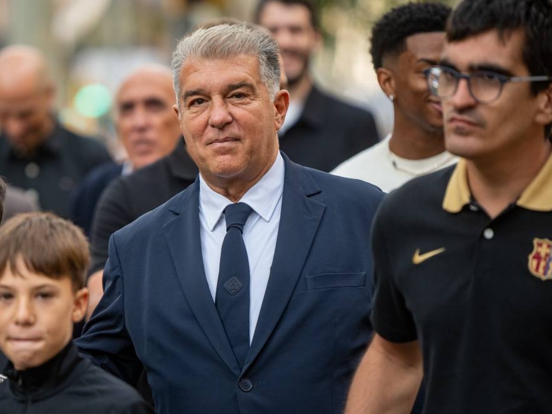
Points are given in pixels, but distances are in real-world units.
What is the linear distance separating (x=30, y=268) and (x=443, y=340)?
4.80ft

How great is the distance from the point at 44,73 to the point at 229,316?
10433 mm

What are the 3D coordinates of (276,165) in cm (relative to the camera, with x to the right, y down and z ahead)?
(0, -16, 884)

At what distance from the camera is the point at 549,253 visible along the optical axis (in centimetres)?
637

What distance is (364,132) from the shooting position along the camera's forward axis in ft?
48.9

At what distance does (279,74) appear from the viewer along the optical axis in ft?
29.7

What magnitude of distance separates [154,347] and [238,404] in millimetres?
476

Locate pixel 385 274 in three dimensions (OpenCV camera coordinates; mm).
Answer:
(353, 217, 7244)

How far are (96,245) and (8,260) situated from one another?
4.76m

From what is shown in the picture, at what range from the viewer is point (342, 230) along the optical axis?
8.50 metres

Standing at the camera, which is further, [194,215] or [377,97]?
[377,97]

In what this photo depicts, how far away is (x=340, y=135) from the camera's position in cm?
1478

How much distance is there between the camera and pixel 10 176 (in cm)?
1709

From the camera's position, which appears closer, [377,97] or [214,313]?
[214,313]

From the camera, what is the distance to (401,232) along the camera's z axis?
23.1 ft

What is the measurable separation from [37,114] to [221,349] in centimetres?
983

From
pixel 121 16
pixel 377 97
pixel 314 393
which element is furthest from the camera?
pixel 121 16

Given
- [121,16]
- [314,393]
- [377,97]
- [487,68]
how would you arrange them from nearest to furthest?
[487,68]
[314,393]
[377,97]
[121,16]

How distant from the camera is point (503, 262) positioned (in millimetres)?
6504

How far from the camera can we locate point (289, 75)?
52.5ft

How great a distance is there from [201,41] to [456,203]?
2.11 meters

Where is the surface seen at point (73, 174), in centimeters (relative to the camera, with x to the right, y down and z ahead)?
(-157, -25, 1748)

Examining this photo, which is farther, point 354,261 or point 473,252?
point 354,261
